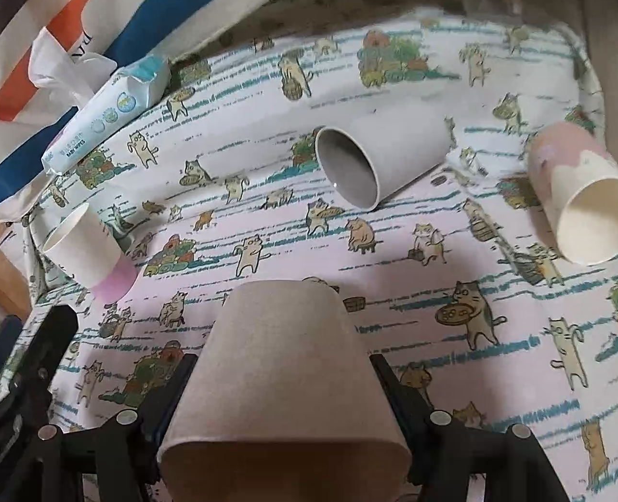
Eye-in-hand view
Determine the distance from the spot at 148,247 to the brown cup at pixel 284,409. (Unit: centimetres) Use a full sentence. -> The spot at 148,247 and the brown cup at pixel 284,409 sit about 35.4 centimetres from each other.
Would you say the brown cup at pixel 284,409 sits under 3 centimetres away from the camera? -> No.
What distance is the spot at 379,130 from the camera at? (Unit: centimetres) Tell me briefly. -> The spot at 379,130 sits 22.0 centimetres from the camera.
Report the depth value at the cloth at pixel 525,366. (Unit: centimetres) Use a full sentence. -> The cloth at pixel 525,366 lies at roughly 12.6 centimetres from the camera.
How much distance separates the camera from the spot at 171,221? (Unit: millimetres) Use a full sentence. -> In camera coordinates, the spot at 171,221 has a depth of 368 millimetres.
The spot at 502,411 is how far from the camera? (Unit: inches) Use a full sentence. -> Along the camera's viewing axis, the spot at 502,411 is 4.5 inches out.
